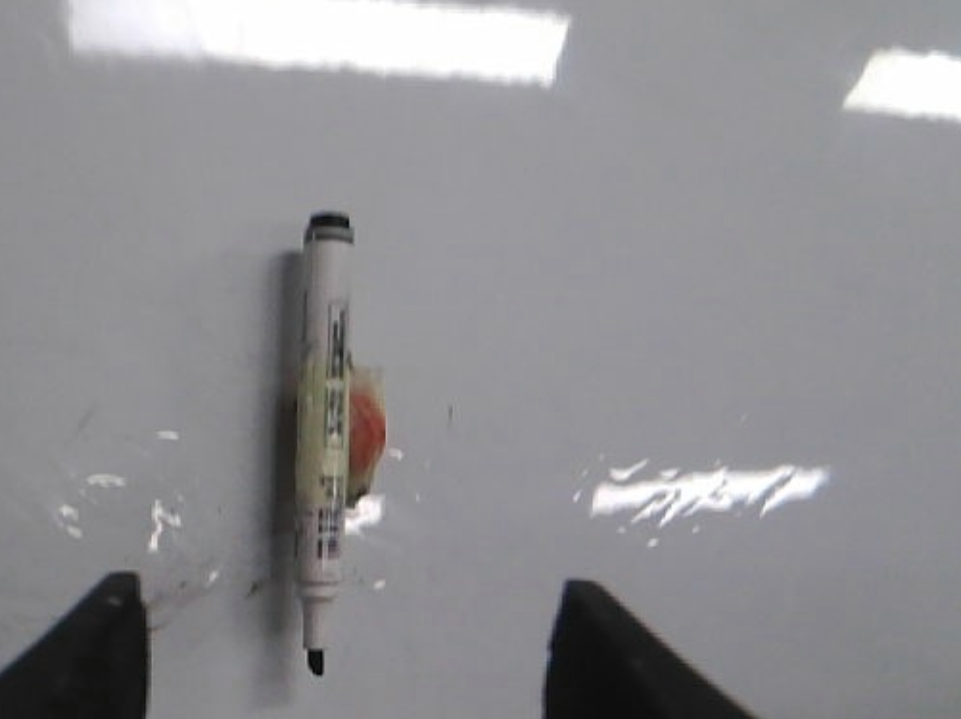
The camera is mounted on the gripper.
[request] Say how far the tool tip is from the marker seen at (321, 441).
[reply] My estimate: 0.158 m.
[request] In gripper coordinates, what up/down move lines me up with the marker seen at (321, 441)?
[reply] Shift 0.043 m down.
